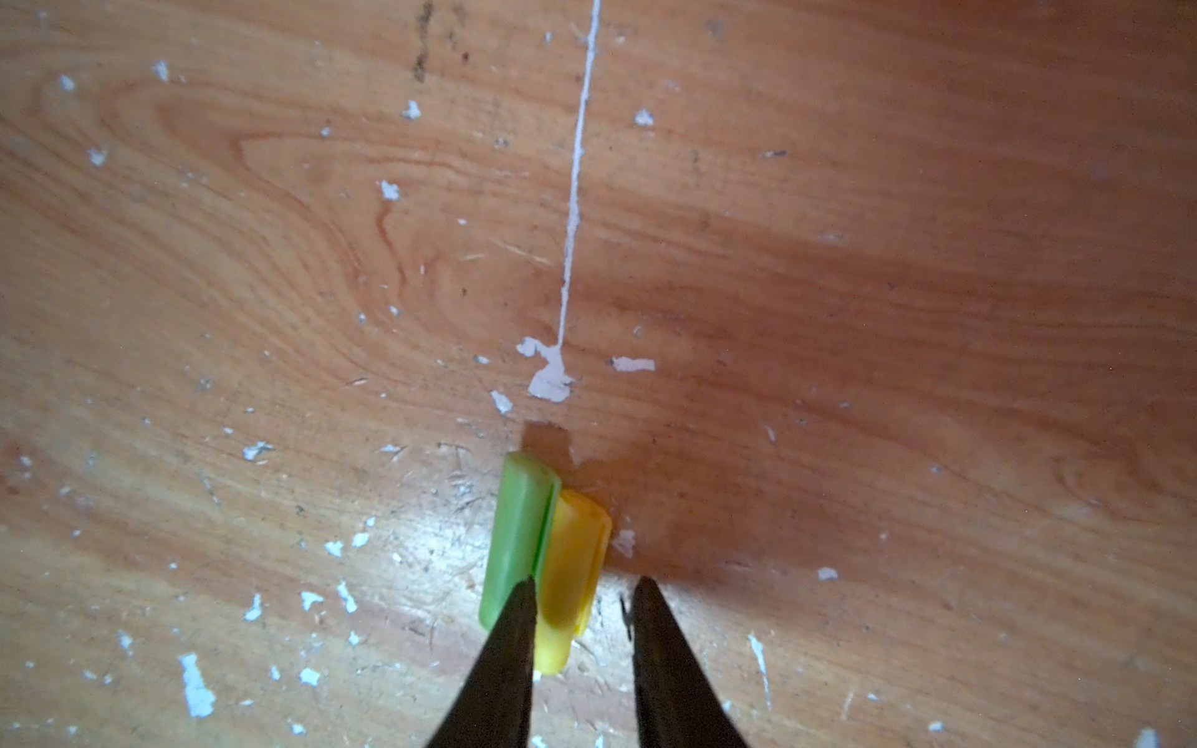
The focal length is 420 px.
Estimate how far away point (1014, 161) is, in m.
0.090
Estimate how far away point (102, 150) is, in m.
0.108
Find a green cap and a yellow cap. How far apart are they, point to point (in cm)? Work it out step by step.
Green cap: at (518, 530), depth ~ 9.9 cm
Yellow cap: at (574, 569), depth ~ 9.9 cm
Gap across the image ~ 1.6 cm
Depth gap = 9.9 - 9.9 = 0.0 cm
Straight-line distance = sqrt(gap across the image**2 + depth gap**2) = sqrt(1.6**2 + 0.0**2) = 1.6 cm
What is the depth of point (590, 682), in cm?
11.4
